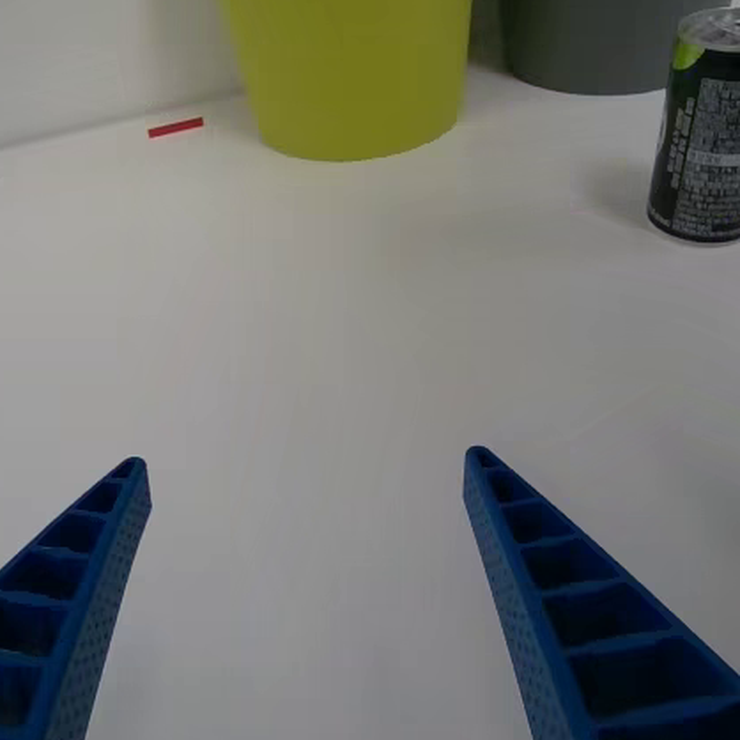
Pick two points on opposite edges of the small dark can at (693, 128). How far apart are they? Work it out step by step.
Real size ≈ 11.0 cm
Edge pixels: (693, 13), (693, 241)
Size in pixels = 241 − 13 = 228 px
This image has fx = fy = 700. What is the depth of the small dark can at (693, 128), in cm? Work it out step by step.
Distance = focal length × real size ÷ size in pixels = 700 × 11.0 ÷ 228 = 33.8 cm
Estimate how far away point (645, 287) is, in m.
0.332
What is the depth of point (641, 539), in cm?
22.4
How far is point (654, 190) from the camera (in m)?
0.363
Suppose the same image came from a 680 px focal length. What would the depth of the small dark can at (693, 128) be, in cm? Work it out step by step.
Distance = focal length × real size ÷ size in pixels = 680 × 11.0 ÷ 228 = 32.8 cm
